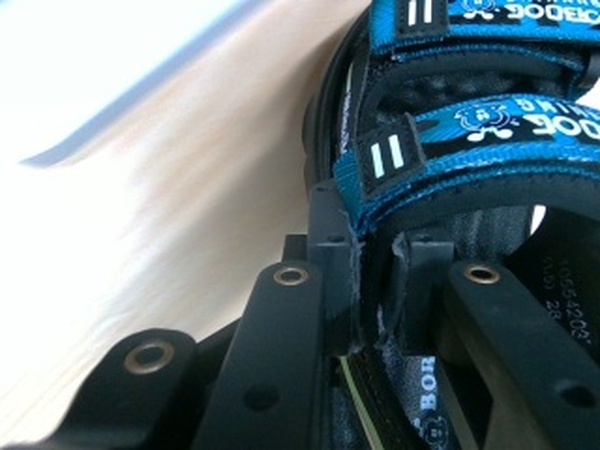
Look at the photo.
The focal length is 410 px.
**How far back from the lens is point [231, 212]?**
I'd say 16.5 cm.

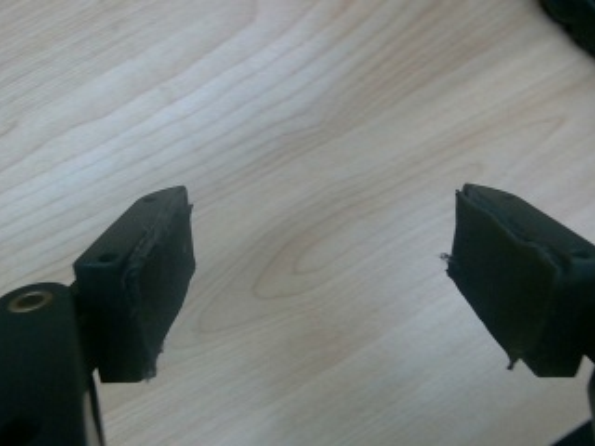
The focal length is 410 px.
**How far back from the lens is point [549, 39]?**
I'd say 20.3 cm.

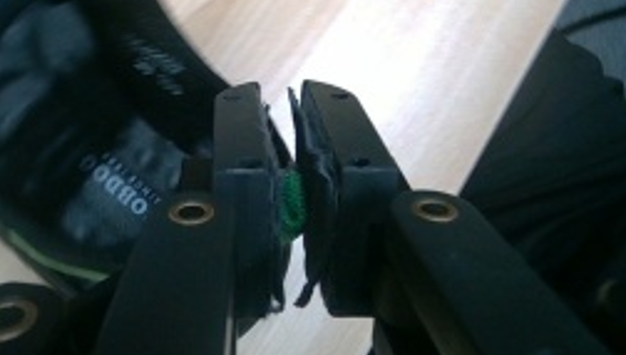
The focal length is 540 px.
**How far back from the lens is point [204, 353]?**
I'd say 5.5 cm.

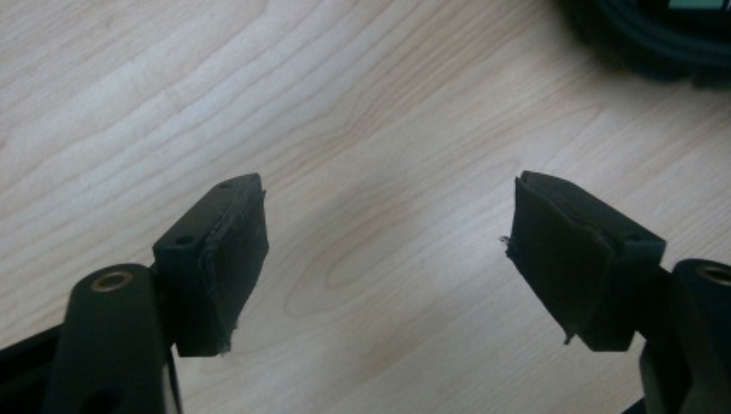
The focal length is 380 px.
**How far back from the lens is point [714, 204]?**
I'd say 17.7 cm.

